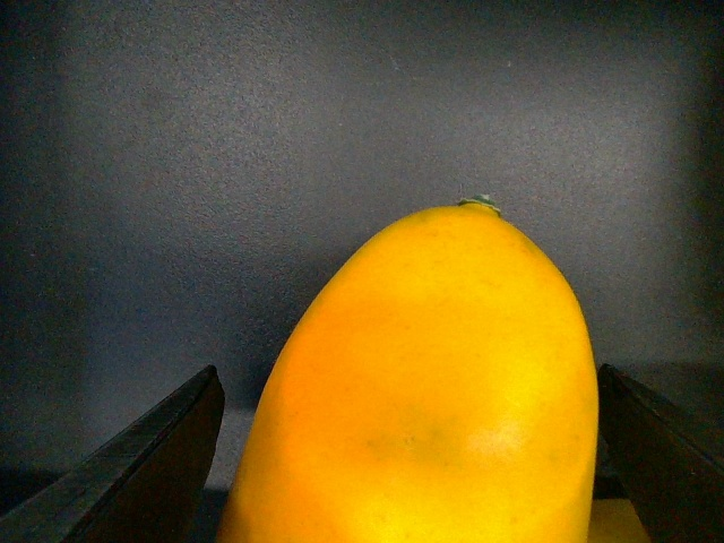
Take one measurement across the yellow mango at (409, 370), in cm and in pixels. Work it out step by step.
True span ~ 5.6 cm
Edge pixels: (273, 370), (594, 370)
Apparent span = 594 - 273 = 321 px
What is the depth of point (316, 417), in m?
0.07
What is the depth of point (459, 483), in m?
0.06
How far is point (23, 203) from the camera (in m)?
0.12
